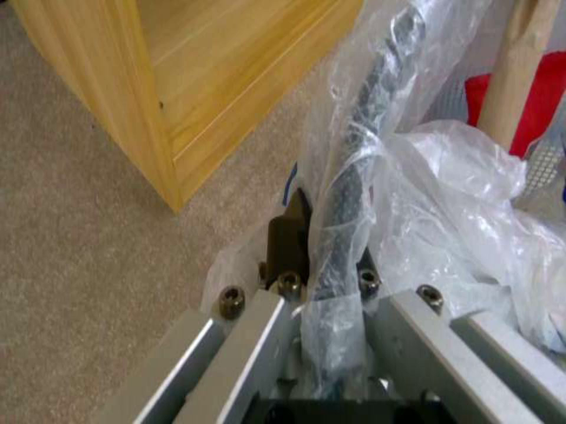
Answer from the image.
Tell me the distance between the camera and the surface at x=70, y=143. Answer in a sentence.
=> Measured from the camera, the surface at x=70, y=143 is 0.462 metres away.
what is distance of the surface at x=292, y=304 to the camera
Answer in a sentence.
=> The z-distance from the camera to the surface at x=292, y=304 is 0.101 metres.
The surface at x=117, y=339 and the surface at x=227, y=45: how much farther off is the second one? Answer in a sentence.
=> Subtracting the depth of the surface at x=117, y=339 from that of the surface at x=227, y=45 gives 0.099 metres.
